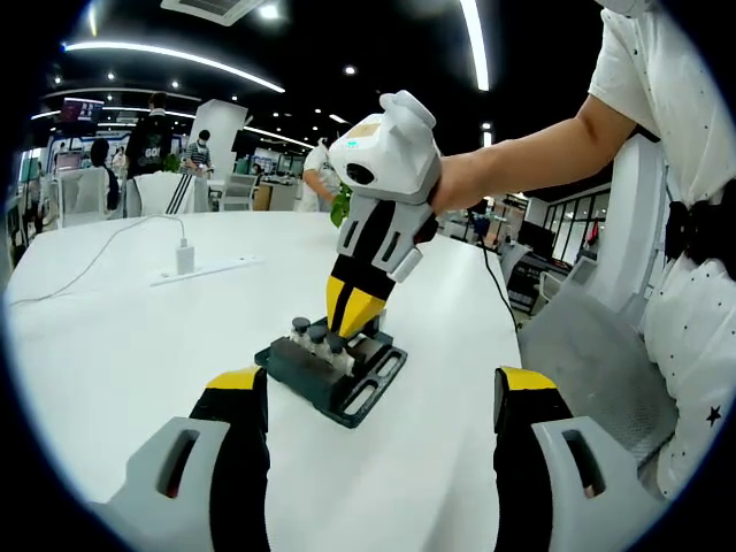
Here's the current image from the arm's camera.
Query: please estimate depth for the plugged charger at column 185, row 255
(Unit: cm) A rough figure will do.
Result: 35 centimetres
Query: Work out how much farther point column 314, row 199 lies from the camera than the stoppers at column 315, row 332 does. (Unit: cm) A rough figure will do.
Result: 152 centimetres
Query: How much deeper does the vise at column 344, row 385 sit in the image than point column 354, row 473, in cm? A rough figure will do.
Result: 7 centimetres
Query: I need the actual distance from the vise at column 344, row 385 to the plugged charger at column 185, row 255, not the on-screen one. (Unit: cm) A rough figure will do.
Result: 38 centimetres
